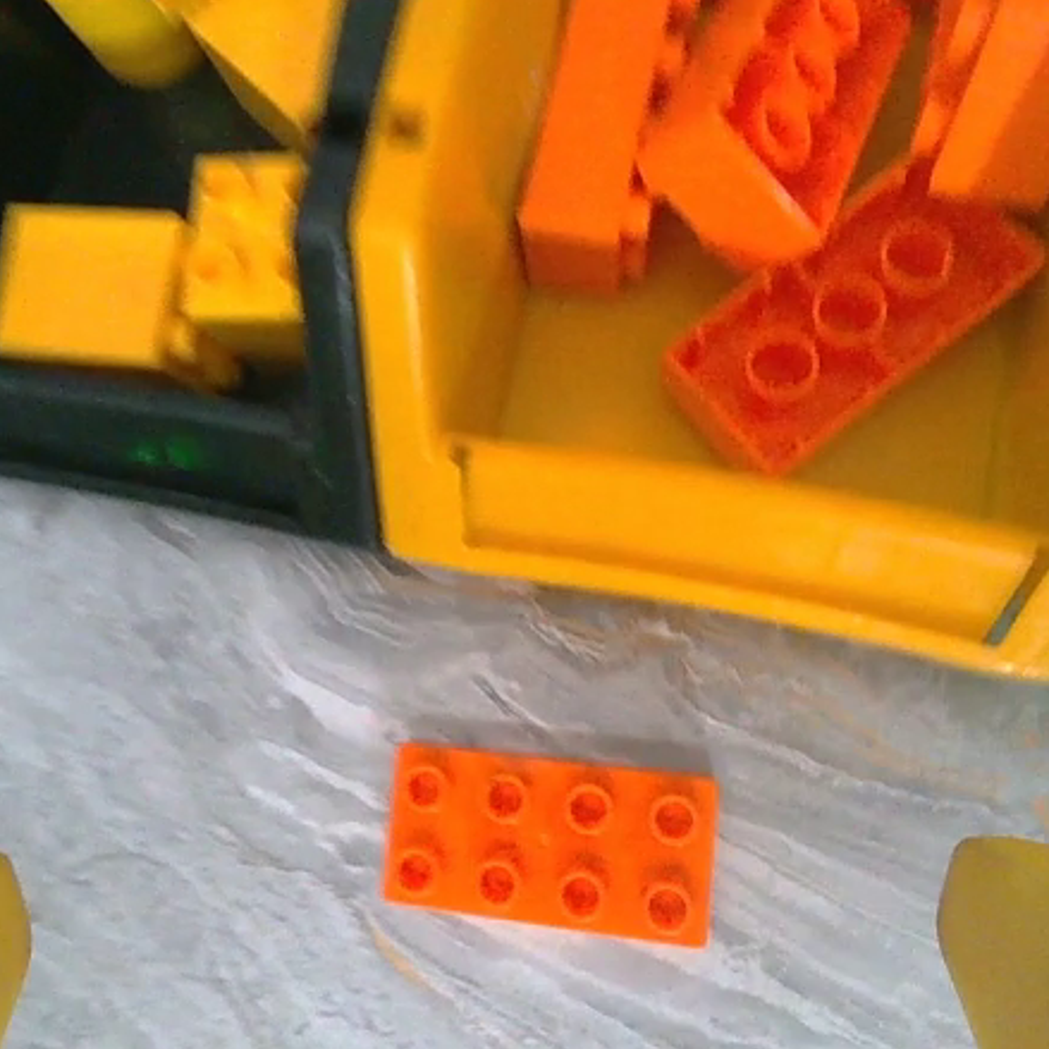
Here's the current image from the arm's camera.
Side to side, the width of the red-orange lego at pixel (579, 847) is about 0.031 metres.
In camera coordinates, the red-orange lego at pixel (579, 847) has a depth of 0.179 metres.
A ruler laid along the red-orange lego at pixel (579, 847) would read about 0.062 metres.
